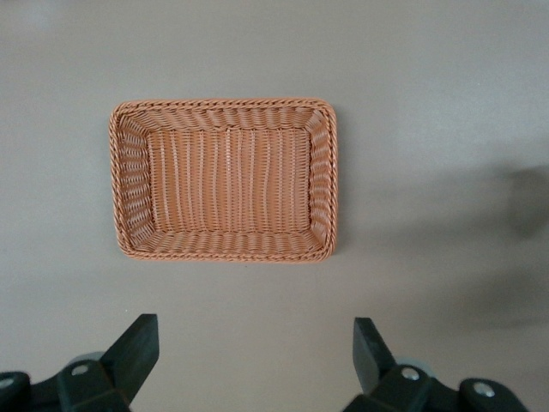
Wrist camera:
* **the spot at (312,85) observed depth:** 0.536 m
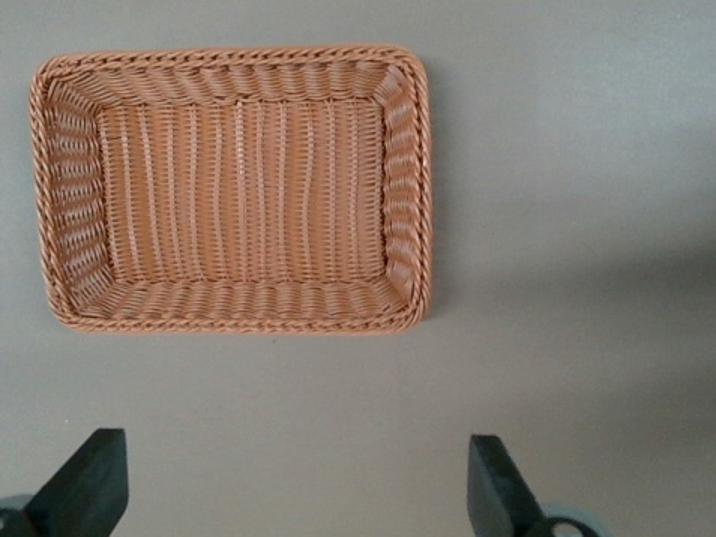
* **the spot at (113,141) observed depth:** 0.546 m
